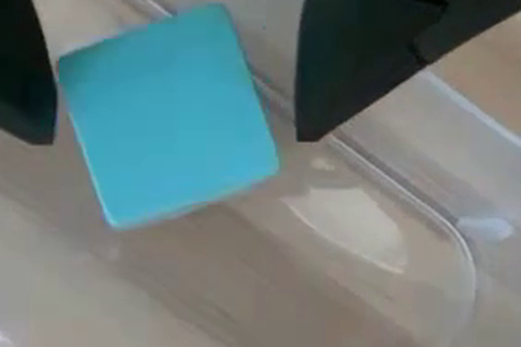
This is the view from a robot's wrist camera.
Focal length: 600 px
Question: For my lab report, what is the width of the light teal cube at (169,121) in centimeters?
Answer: Around 3.0 cm, I'd say.

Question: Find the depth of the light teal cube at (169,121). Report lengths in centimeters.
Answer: Approximately 9.9 cm.

